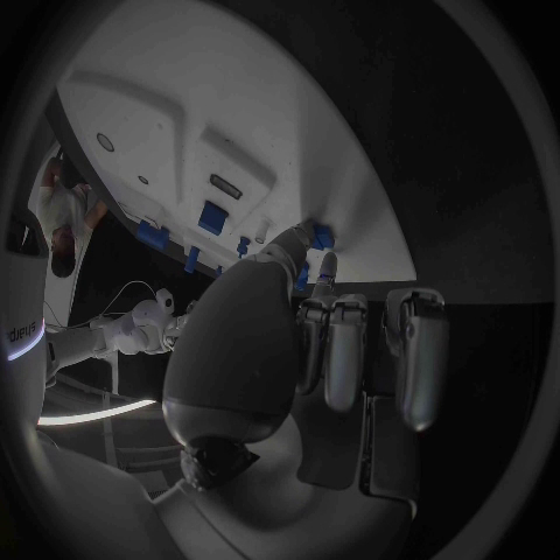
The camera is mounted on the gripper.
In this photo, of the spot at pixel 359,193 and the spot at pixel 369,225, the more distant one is the spot at pixel 369,225.
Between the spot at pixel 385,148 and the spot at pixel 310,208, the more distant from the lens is the spot at pixel 310,208.
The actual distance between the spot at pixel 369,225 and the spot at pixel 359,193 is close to 2.9 cm.
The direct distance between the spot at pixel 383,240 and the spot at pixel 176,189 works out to 18.4 cm.
